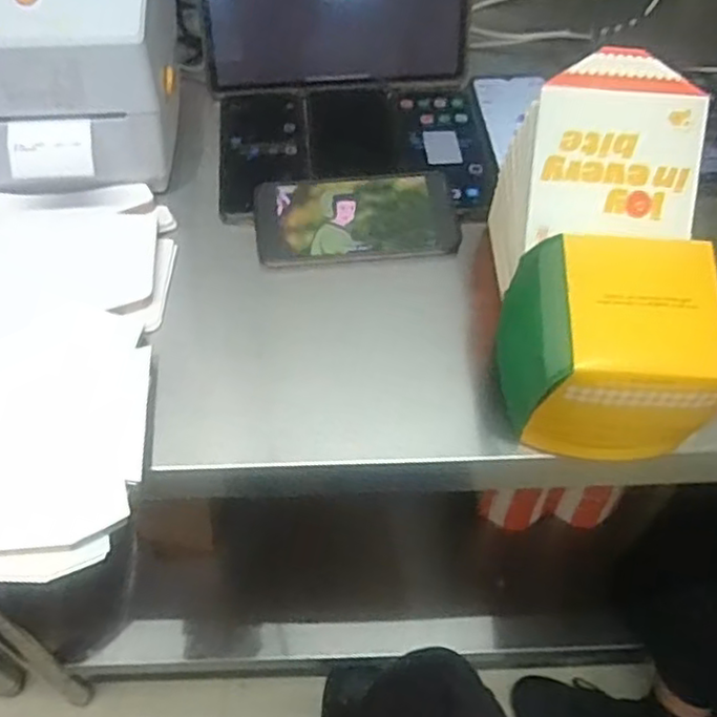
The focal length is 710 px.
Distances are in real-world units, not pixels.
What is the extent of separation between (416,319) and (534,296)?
0.524 feet

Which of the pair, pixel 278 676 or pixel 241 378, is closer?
pixel 241 378

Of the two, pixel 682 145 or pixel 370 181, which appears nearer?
pixel 682 145

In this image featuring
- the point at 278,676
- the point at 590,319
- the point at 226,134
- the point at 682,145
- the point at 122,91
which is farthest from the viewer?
the point at 278,676

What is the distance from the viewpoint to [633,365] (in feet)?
1.305

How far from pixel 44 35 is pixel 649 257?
0.432 metres

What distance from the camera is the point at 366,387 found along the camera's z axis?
598 mm

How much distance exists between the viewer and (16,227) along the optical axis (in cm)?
56.6

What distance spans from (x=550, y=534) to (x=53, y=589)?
29.03 inches

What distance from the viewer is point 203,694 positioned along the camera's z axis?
1.085 metres

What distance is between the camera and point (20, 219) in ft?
1.862

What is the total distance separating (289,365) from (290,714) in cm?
70.4

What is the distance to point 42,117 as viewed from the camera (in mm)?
532

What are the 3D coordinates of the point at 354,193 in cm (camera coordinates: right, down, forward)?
(-0.4, -13.5, 59.0)

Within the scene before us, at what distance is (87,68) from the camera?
0.504m

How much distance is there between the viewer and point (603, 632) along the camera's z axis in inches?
41.95

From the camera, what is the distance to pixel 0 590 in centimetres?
93.0

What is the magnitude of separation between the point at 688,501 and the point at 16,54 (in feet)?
3.219

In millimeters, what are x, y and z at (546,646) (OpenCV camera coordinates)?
(271, 418, 1033)

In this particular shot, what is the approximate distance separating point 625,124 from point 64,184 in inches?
15.96

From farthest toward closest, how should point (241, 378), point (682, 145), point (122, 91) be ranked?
point (241, 378) > point (122, 91) > point (682, 145)

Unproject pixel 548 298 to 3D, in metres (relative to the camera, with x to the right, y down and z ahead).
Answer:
(0.110, -0.034, 0.421)

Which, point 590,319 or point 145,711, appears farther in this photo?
point 145,711
